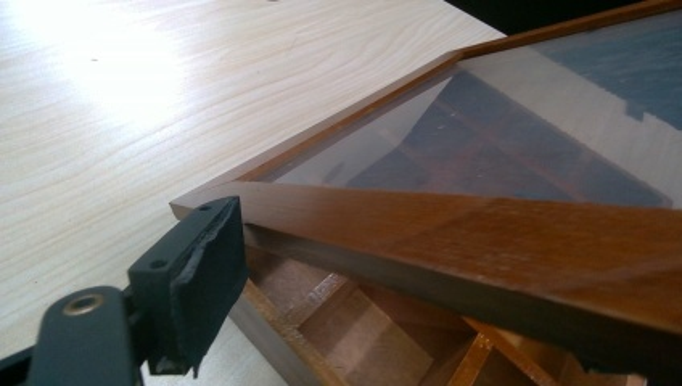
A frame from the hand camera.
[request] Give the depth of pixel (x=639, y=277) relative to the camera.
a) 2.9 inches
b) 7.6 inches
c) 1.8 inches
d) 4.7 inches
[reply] c) 1.8 inches
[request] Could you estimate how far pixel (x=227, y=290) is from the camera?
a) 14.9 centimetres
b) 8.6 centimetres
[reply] b) 8.6 centimetres
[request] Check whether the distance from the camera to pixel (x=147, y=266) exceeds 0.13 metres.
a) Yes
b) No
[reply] b) No
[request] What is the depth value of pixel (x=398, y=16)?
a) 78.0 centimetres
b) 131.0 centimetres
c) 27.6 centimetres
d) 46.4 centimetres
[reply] d) 46.4 centimetres
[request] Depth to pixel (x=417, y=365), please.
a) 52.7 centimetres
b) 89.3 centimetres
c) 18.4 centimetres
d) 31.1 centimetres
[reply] c) 18.4 centimetres
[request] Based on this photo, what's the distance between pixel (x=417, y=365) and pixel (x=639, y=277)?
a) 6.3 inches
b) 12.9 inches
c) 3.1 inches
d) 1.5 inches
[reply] a) 6.3 inches
